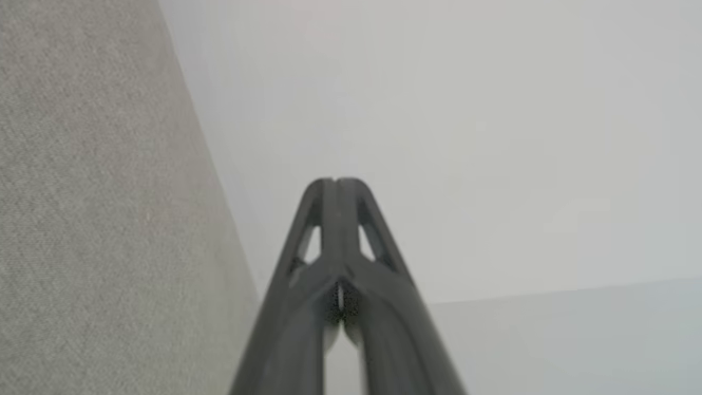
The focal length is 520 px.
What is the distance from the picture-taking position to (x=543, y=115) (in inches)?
22.91

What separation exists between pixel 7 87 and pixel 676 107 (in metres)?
0.611

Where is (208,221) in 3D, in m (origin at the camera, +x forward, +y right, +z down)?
(0.384, -0.105, 0.016)

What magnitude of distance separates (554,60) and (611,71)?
0.061 meters

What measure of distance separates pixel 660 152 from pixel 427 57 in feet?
0.966

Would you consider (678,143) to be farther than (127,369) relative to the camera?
Yes

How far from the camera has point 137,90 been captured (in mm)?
289

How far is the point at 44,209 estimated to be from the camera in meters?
0.215

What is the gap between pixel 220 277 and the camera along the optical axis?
400mm

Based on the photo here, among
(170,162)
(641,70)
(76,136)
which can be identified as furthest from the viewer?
(641,70)

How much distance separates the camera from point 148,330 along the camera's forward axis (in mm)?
292

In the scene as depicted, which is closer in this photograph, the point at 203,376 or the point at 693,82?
the point at 203,376

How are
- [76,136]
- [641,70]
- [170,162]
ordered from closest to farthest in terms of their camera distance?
1. [76,136]
2. [170,162]
3. [641,70]

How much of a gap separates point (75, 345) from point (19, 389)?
0.105 feet

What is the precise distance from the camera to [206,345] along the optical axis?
0.367m

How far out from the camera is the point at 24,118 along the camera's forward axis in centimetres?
20.3

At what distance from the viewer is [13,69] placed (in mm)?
196

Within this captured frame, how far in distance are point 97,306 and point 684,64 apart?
0.572 meters

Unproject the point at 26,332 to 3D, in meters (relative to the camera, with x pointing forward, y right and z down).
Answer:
(0.206, -0.126, 0.052)

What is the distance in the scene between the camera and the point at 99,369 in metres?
0.251

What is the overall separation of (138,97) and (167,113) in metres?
0.035

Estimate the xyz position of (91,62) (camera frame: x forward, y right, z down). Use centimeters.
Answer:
(24.6, -12.9, -6.6)

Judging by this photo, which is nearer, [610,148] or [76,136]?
[76,136]
